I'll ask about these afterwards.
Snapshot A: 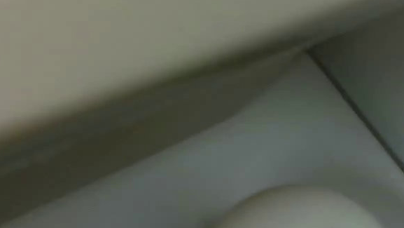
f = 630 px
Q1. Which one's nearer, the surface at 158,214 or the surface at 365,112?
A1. The surface at 158,214, I think.

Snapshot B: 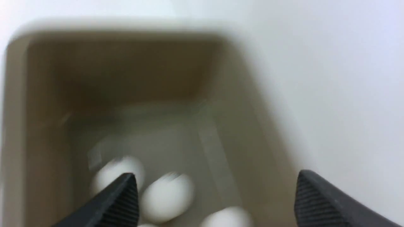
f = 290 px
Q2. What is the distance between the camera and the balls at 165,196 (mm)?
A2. It's 274 mm away.

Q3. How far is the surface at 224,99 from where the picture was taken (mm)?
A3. It's about 315 mm away.

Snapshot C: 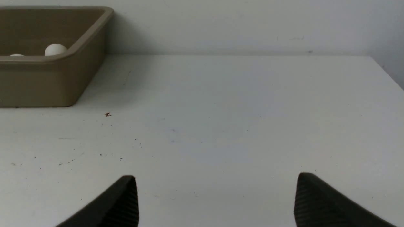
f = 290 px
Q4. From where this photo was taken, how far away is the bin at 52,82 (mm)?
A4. It's roughly 396 mm from the lens.

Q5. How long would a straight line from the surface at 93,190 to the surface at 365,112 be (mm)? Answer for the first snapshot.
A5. About 78 mm, straight-line.

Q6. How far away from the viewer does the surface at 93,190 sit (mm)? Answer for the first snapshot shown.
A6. Maybe 150 mm.

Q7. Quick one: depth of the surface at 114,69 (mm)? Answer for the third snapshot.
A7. Approximately 540 mm.

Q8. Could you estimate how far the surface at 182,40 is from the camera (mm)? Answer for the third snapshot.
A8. The camera is 579 mm from the surface at 182,40.

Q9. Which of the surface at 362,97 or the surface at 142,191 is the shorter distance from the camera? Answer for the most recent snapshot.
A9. The surface at 142,191 is nearer the lens.

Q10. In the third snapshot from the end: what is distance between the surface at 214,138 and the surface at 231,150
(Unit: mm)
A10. Just about 5 mm.

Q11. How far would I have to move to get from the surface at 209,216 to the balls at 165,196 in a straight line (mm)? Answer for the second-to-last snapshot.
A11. The distance is about 67 mm.

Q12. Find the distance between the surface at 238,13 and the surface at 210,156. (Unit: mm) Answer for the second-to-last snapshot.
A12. ~218 mm

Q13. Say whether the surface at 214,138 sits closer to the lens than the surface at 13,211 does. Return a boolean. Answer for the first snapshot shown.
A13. False

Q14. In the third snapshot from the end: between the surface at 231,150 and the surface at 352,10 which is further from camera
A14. The surface at 231,150, I'd say.

